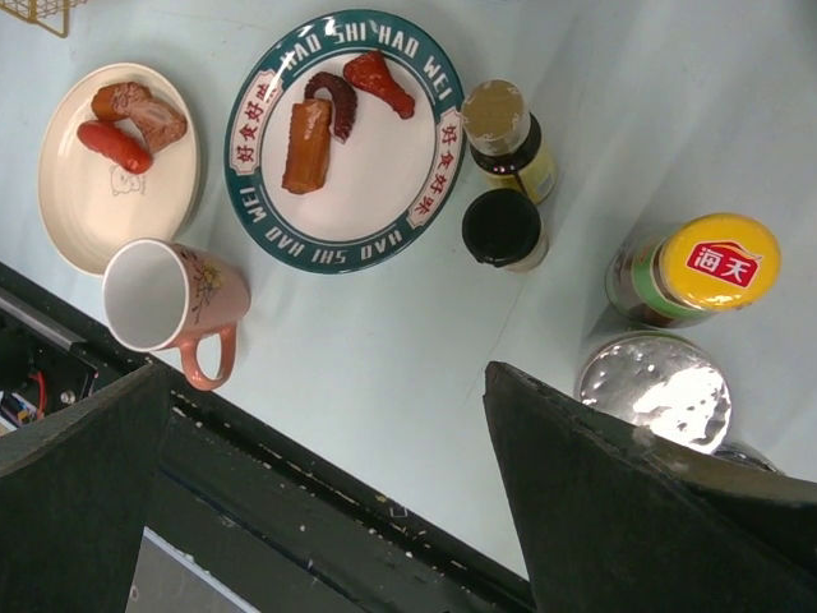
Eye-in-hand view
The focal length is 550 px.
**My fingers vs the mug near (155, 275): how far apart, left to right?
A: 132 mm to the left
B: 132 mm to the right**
A

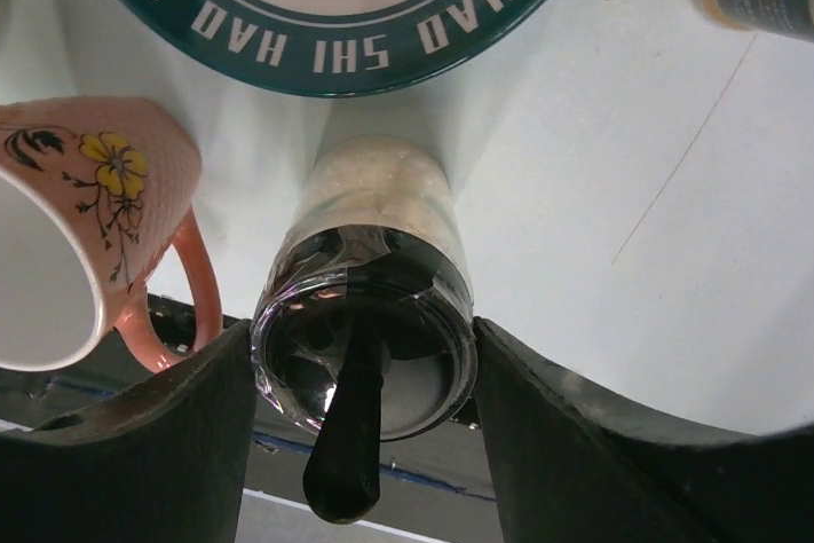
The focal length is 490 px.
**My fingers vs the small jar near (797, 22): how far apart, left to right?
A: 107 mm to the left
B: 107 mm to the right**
B

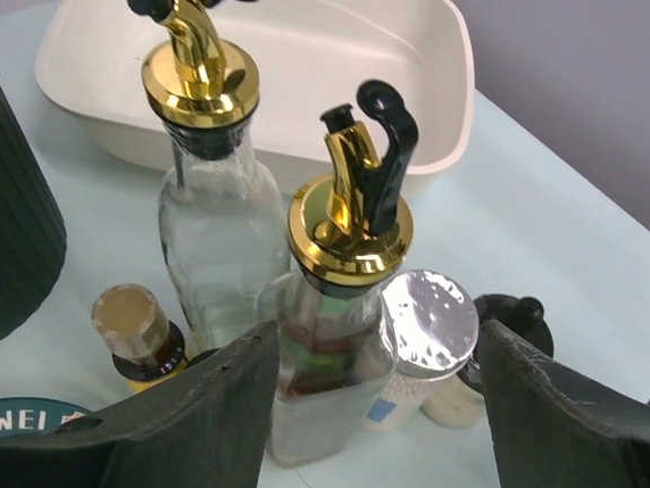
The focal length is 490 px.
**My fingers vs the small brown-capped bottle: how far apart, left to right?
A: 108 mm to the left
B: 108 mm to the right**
A

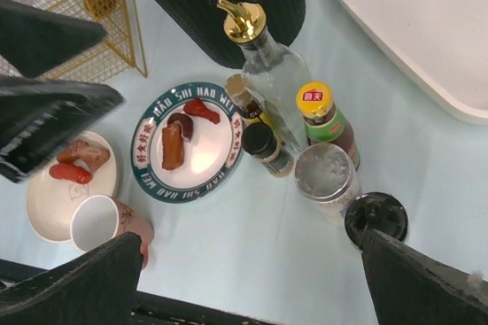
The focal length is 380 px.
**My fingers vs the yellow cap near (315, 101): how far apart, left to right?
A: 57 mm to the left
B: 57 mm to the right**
B

